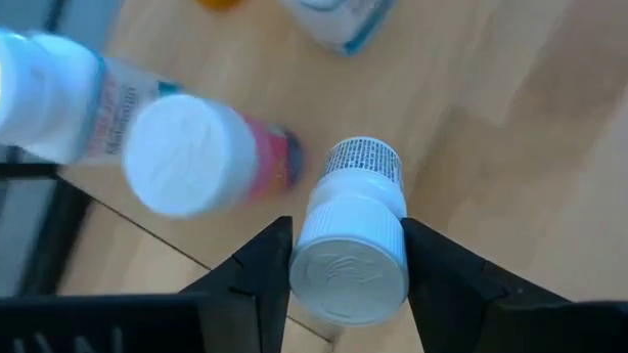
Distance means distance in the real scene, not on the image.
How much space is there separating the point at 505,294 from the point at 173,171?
0.089 m

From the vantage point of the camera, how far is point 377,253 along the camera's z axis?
0.279 ft

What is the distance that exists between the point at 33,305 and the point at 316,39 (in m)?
0.154

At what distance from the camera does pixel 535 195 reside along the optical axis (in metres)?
0.185

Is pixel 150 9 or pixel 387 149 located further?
pixel 150 9

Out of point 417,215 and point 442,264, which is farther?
point 417,215

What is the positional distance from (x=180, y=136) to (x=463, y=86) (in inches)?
6.41

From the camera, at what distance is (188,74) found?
18.1 centimetres

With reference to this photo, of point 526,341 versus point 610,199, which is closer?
point 526,341

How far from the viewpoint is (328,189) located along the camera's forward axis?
110 millimetres

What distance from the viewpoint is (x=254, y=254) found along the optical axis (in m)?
0.078

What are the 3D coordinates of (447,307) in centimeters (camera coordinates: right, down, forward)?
(3.1, 3.0, 7.5)

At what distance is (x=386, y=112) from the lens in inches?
6.19

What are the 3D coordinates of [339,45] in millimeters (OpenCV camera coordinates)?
(12, -63, 160)

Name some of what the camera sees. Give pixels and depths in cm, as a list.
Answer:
- white-capped bottle (350, 263): 8.8 cm
- white bottle (51, 99): 12.6 cm
- pink-red bottle (199, 155): 9.7 cm

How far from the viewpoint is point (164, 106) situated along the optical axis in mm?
97

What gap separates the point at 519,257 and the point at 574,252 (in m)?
0.029

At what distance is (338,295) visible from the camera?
9.2 cm
